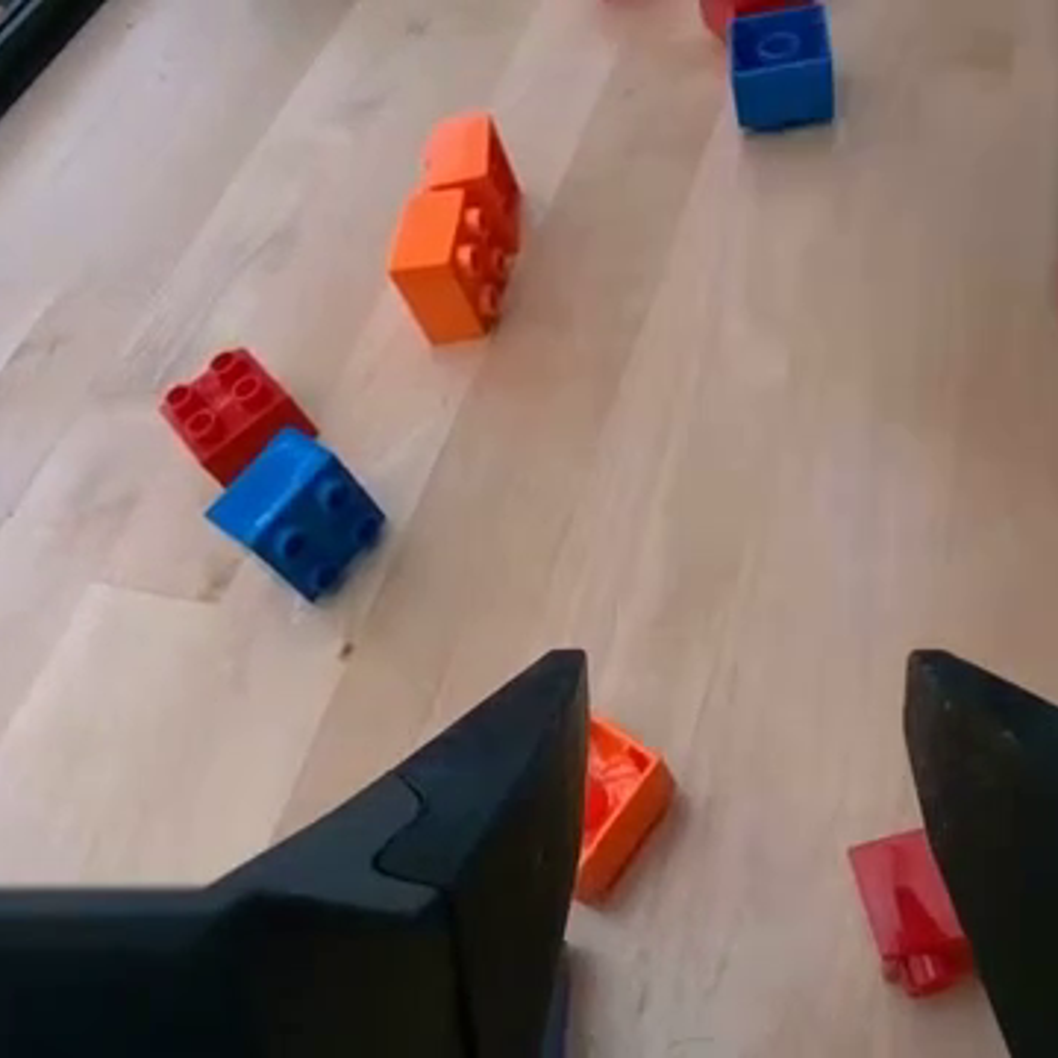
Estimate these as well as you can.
[request] To crop the small orange block @ x=627, y=774 out of the photo while keeping the red block @ x=227, y=409, which edge should you trim from: top or bottom? Answer in JSON.
[reply] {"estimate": "bottom"}
[request] If the wrist camera were rolled a full turn about its viewing axis before the shot, which side of the small orange block @ x=627, y=774 would the red block @ x=227, y=409 appear on, right or left? Answer in JSON.
[reply] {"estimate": "left"}
[request] If the small blue block @ x=295, y=509 tows the small orange block @ x=627, y=774 behind it, which way is the pair heading in the image, right or left? Answer in JSON.
[reply] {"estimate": "left"}
